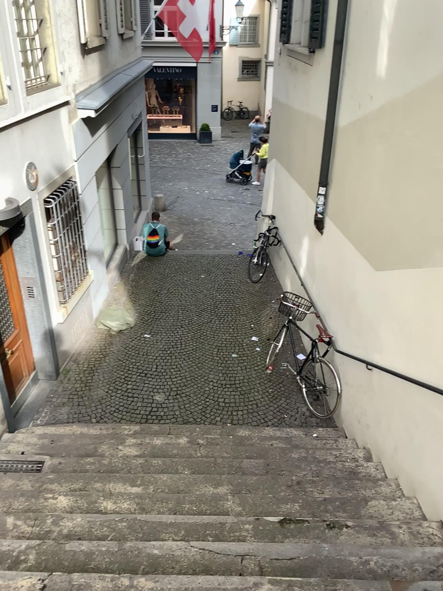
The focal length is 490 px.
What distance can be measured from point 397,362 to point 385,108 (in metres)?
2.06

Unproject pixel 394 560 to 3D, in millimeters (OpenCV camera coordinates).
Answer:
(932, 1456, 2627)

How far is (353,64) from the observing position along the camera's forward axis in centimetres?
464

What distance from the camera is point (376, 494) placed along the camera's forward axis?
3.57 metres

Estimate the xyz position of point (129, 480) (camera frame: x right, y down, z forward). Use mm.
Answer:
(-689, 1440, 3697)

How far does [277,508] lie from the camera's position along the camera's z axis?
333 centimetres

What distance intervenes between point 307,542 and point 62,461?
2152 mm

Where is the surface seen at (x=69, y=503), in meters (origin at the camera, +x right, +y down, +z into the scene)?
(-1.01, 1.44, 3.29)

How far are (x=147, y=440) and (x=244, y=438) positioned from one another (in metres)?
0.92

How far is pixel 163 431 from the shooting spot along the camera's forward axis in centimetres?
484

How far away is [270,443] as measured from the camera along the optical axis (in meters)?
4.60

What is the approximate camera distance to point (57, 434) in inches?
185

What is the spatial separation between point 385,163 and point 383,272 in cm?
90

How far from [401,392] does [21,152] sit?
404 cm

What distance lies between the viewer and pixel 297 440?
4.67 meters

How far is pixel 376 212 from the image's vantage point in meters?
4.24

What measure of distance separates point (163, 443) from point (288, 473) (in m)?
1.22

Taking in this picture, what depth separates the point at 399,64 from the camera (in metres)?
3.72
